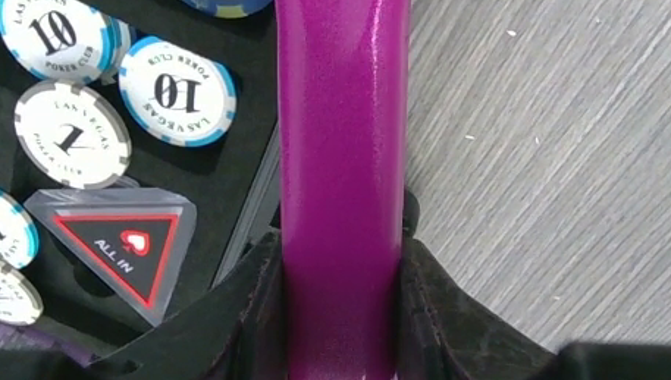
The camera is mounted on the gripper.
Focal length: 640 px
In this picture, how far from the camera is point [319, 134], in centimeters? Number only.
Answer: 10.9
In this picture, how far from the camera is point [320, 170], in centimeters? Number only.
Answer: 11.1
In this picture, how far from the camera is point [157, 131], in centimeters? Number only.
Answer: 21.5
In this picture, how far from the camera is point [633, 266], in centimeters? Number only.
Answer: 25.5
In this picture, how far from the camera is point [210, 266], in centimeters? Number only.
Answer: 23.3
